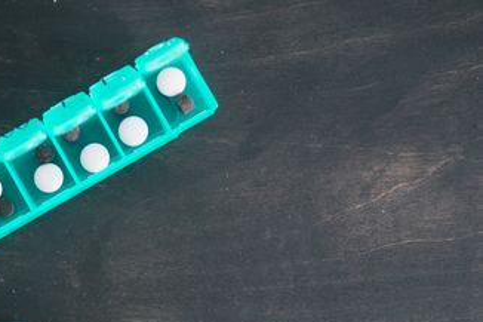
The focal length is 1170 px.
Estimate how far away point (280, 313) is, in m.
0.472
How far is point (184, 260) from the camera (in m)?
0.473
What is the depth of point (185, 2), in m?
0.470
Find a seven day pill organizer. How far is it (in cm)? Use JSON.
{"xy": [37, 166], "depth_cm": 45.8}
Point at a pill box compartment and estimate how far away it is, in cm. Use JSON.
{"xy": [191, 86], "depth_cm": 46.1}
